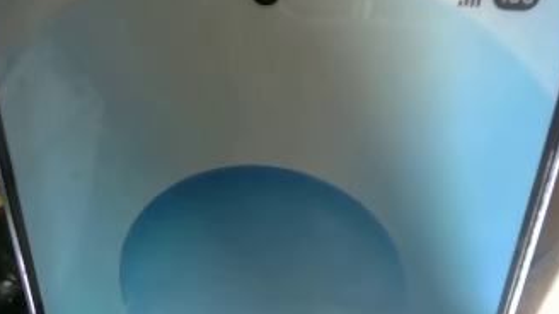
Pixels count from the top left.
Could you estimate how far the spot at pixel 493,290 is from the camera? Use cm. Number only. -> 7.6
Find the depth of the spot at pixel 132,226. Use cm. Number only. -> 7.6
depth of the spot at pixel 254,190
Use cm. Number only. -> 7.3
